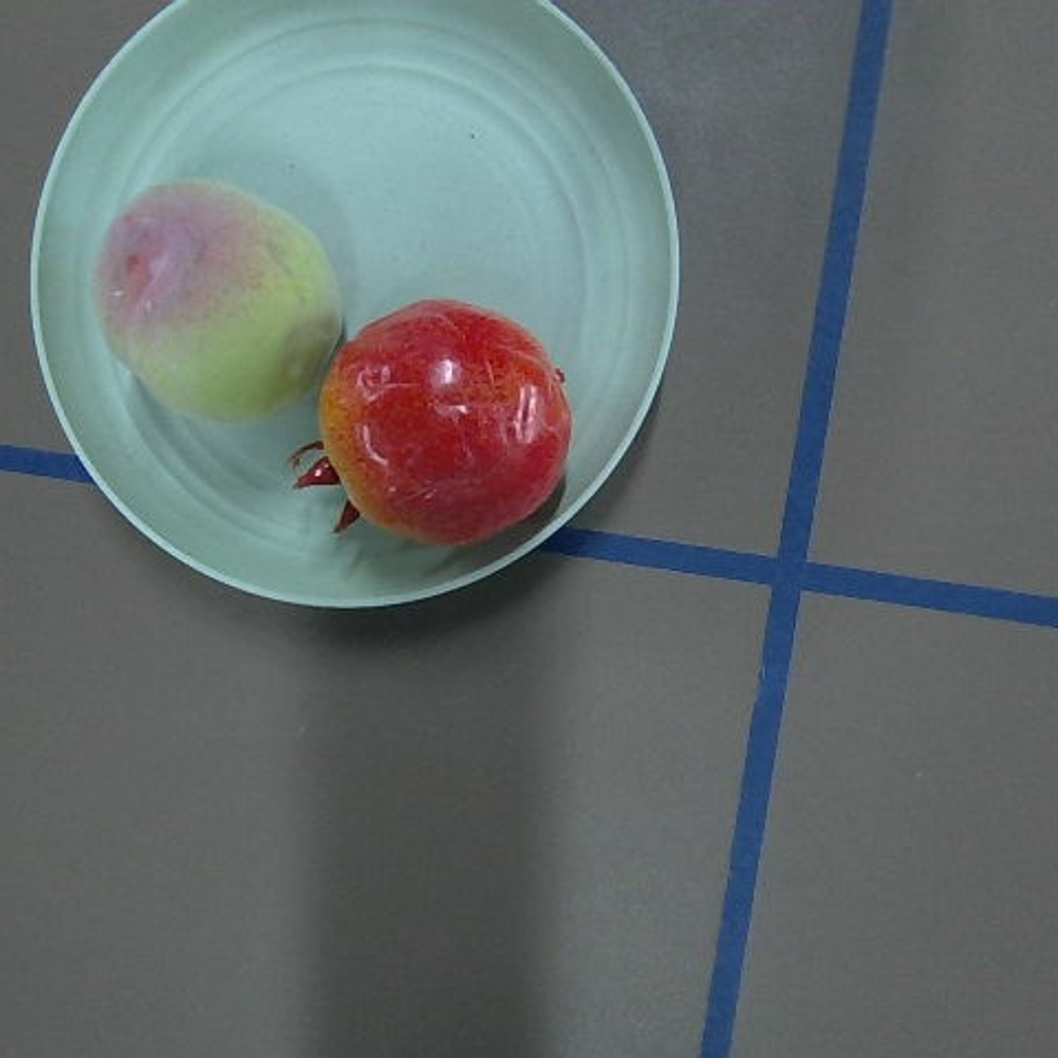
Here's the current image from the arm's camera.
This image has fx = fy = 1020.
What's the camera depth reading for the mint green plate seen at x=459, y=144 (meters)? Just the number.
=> 0.366
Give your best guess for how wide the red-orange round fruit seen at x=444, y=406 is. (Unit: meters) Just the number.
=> 0.078
